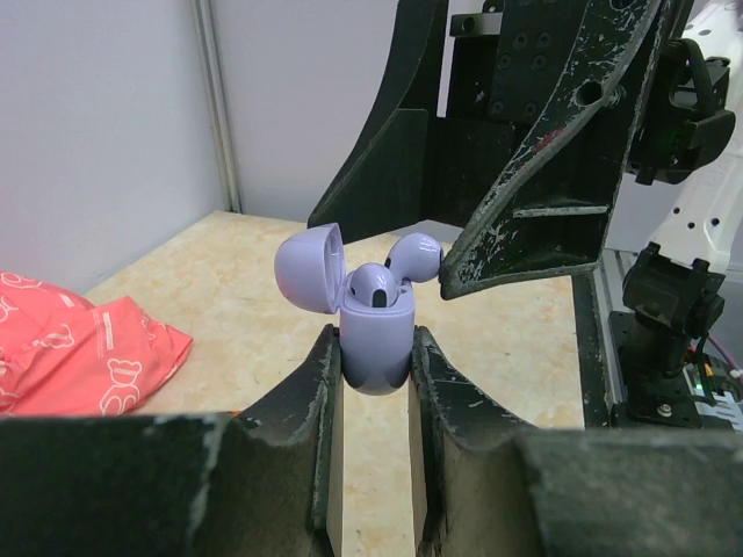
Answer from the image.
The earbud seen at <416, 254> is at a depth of 13 centimetres.
